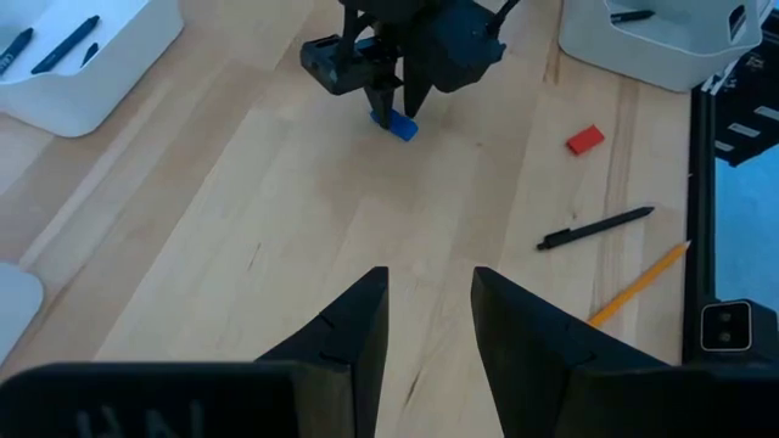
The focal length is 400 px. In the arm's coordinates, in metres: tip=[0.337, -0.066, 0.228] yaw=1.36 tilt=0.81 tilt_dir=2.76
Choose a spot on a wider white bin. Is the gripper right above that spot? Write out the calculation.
Wider white bin: at (63, 99)
Spot straight below the gripper: (355, 370)
Gap right in the image ≈ -0.254 m
Gap up in the image ≈ 0.201 m
Image right, in the arm's axes = (cos(yaw), sin(yaw)) = (cos(1.36), sin(1.36)) = (0.209, 0.978)
Image up, in the arm's axes = (-sin(yaw), cos(yaw)) = (-0.978, 0.209)
Move = gap right · image right + gap up · image up = -0.254 · (0.209, 0.978) + 0.201 · (-0.978, 0.209) = (-0.250, -0.206) m
Target = tip + move = (0.337, -0.066) + (-0.250, -0.206) = (0.087, -0.272) m
Distance to move = √((-0.250)² + (-0.206)²) = 0.324 m
Lined up (within 0.02 m)? 0.324 ≥ 0.02, so no
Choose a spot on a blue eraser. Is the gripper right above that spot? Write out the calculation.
Blue eraser: at (404, 128)
Spot straight below the gripper: (355, 370)
Gap right in the image ≈ 0.039 m
Gap up in the image ≈ 0.233 m
Image right, in the arm's axes = (cos(yaw), sin(yaw)) = (cos(1.36), sin(1.36)) = (0.209, 0.978)
Image up, in the arm's axes = (-sin(yaw), cos(yaw)) = (-0.978, 0.209)
Move = gap right · image right + gap up · image up = 0.039 · (0.209, 0.978) + 0.233 · (-0.978, 0.209) = (-0.220, 0.087) m
Target = tip + move = (0.337, -0.066) + (-0.220, 0.087) = (0.117, 0.021) m
Distance to move = √((-0.220)² + 0.087²) = 0.237 m
Lined up (within 0.02 m)? 0.237 ≥ 0.02, so no
